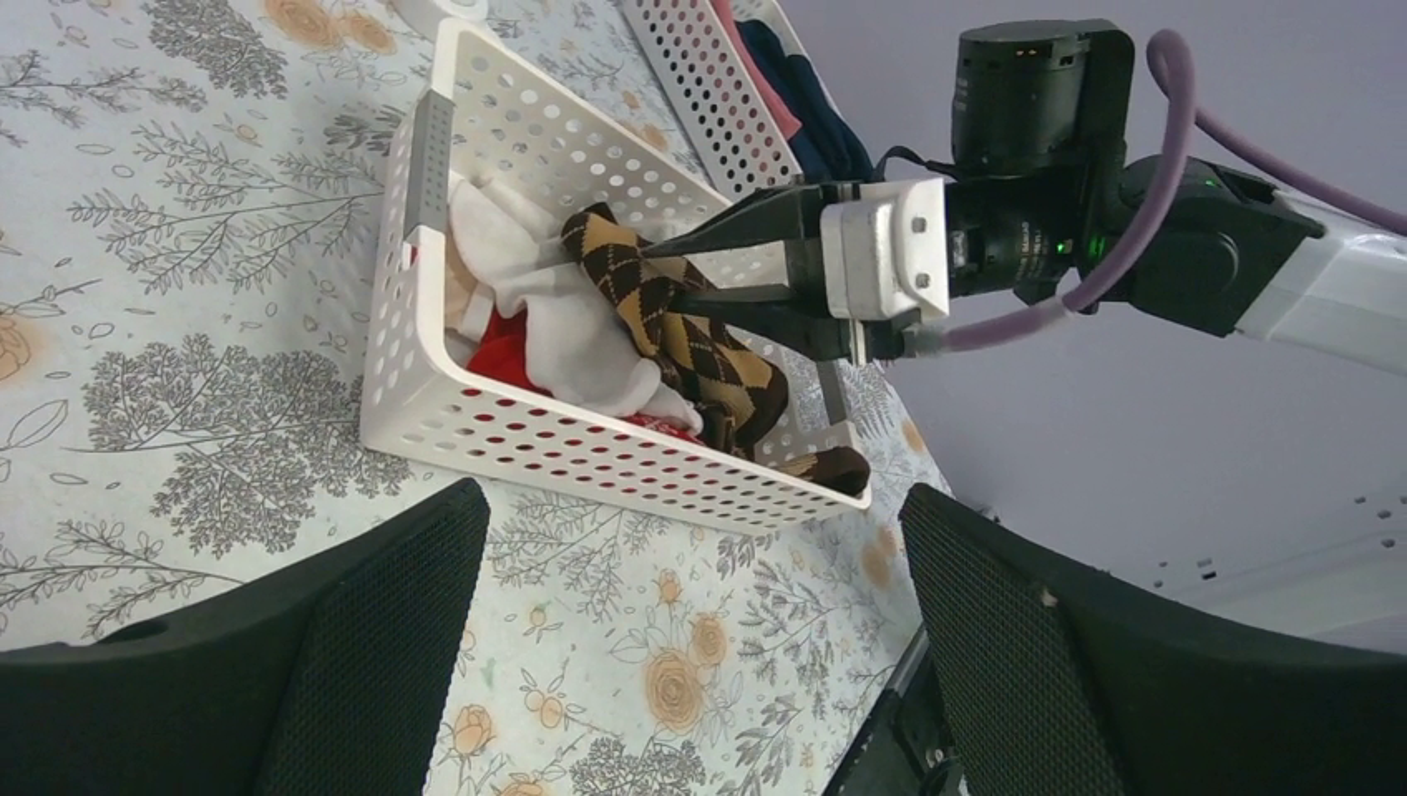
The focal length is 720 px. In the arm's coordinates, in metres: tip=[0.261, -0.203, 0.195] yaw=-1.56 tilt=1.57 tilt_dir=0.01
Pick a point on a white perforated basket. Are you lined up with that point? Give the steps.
White perforated basket: at (495, 123)
Where the gripper would land if lowered vertically: (326, 700)
Gap right in the image ≈ -0.031 m (as if seen from straight overhead; perspective puts the point's pixel right of the landing spot)
Gap up in the image ≈ 0.291 m
Image right, in the arm's axes = (cos(yaw), sin(yaw)) = (cos(-1.56), sin(-1.56)) = (0.011, -1.000)
Image up, in the arm's axes = (-sin(yaw), cos(yaw)) = (1.000, 0.011)
Move = gap right × image right + gap up × image up = -0.031 × (0.011, -1.000) + 0.291 × (1.000, 0.011) = (0.291, 0.034) m
New position = tip + move = (0.261, -0.203) + (0.291, 0.034) = (0.552, -0.169) m
Length of the move = √(0.291² + 0.034²) = 0.293 m
Lined up (within 0.02 m)? 0.293 ≥ 0.02, so no
